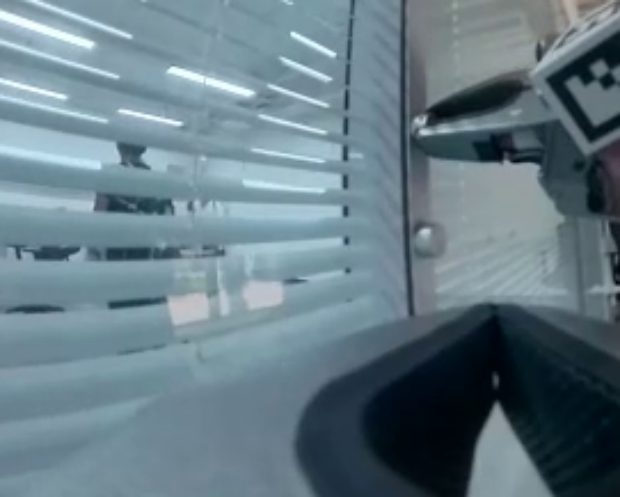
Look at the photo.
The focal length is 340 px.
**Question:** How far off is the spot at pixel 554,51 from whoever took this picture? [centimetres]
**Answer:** 13.4 centimetres, roughly.

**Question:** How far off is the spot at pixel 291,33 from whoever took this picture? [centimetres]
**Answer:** 22.9 centimetres, roughly.

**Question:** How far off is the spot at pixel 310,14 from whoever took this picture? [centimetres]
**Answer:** 23.5 centimetres, roughly.

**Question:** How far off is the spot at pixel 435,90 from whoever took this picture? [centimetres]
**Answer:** 33.6 centimetres, roughly.

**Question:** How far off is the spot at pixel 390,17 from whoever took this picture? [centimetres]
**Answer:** 27.7 centimetres, roughly.

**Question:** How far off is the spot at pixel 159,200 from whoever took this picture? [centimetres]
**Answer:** 18.8 centimetres, roughly.

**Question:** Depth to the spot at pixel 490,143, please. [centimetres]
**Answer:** I'd estimate 20.6 centimetres.

